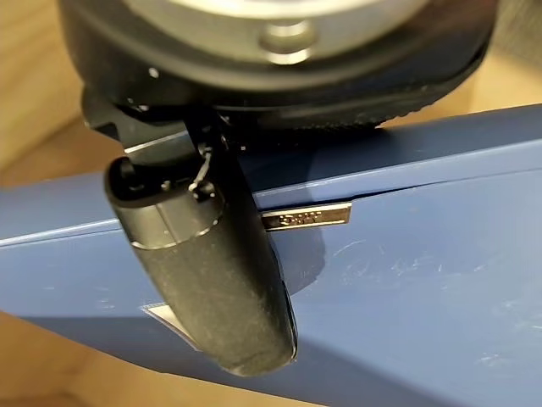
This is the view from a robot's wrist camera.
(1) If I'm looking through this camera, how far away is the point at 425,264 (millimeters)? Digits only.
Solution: 81
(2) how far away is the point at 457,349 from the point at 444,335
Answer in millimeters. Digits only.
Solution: 18
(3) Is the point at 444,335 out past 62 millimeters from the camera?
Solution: yes
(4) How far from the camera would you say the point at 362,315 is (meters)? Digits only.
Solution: 0.100
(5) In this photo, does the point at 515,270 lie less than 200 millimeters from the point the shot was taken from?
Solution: yes
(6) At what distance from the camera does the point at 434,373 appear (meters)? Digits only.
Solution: 0.132
